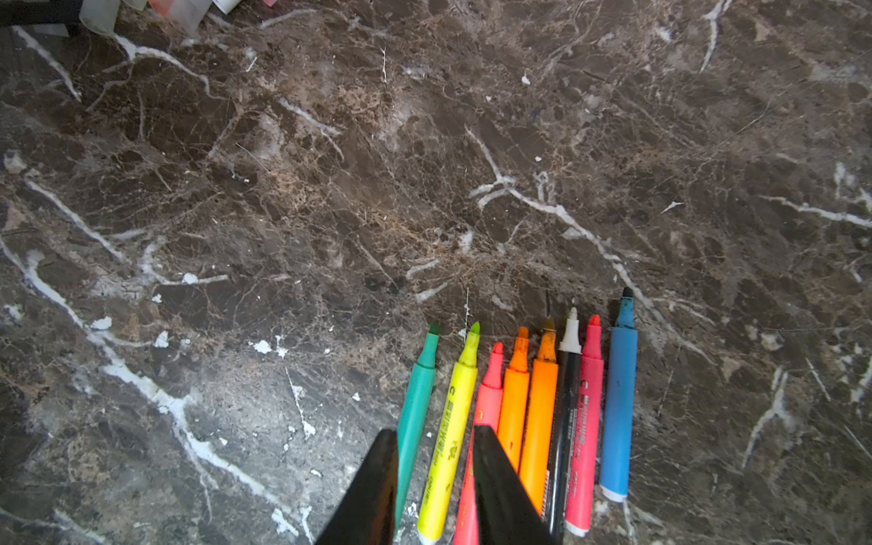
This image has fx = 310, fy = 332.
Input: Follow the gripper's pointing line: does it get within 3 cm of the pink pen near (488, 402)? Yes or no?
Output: no
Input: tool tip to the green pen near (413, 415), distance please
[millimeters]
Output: 96
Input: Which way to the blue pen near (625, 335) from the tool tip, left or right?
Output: right
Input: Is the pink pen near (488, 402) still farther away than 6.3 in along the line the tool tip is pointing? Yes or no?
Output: no
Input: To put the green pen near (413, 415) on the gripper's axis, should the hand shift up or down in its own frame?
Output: down
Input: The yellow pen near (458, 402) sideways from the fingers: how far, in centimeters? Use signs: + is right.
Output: +1.4
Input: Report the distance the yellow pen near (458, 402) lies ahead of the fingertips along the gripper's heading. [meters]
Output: 0.073
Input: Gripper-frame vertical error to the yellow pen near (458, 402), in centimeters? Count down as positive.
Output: +6.4
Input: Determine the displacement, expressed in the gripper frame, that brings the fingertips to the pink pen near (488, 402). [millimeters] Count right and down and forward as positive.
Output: (+33, +64, +73)
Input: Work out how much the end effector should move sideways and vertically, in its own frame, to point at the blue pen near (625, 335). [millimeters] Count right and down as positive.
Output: (+122, +35)
